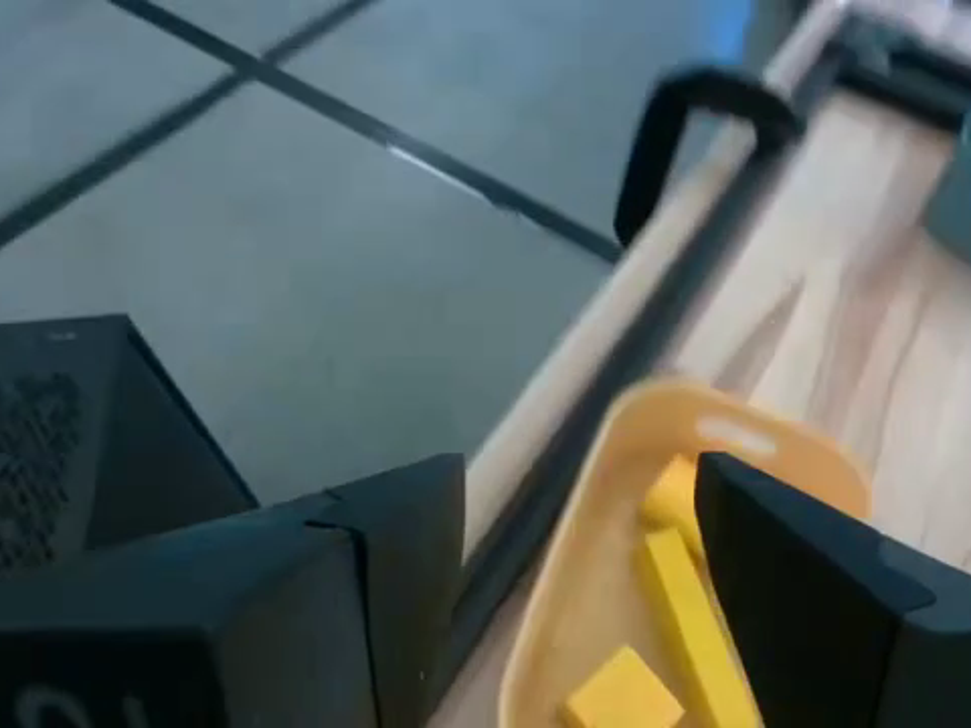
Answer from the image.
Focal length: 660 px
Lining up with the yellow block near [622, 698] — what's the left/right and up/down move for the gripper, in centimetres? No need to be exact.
right by 2 centimeters and down by 12 centimeters
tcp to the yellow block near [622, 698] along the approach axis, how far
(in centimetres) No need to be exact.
roughly 7 centimeters
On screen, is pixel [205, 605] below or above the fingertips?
below
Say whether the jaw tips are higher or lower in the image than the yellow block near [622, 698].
higher
